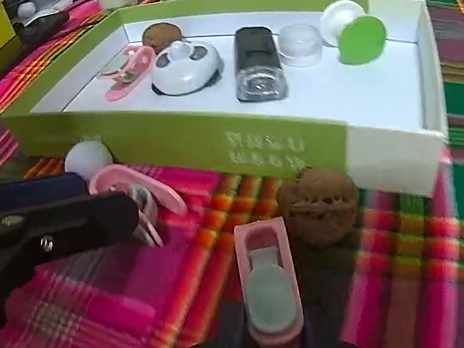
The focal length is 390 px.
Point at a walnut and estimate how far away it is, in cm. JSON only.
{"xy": [319, 203], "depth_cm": 13.6}
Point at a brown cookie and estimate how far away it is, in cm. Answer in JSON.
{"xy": [158, 35], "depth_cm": 25.0}
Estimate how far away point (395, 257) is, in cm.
14.0
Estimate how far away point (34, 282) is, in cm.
15.5
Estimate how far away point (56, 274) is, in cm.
15.6
